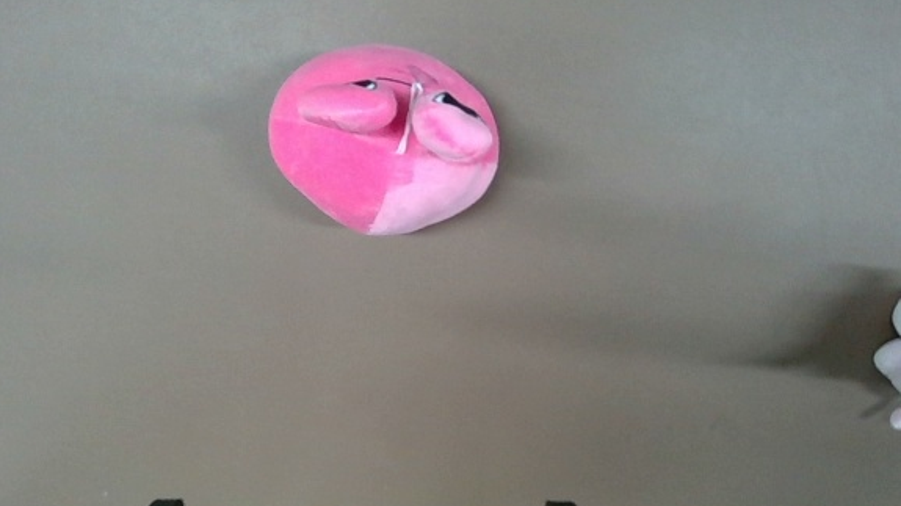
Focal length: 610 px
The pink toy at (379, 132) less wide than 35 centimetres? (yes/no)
Yes.
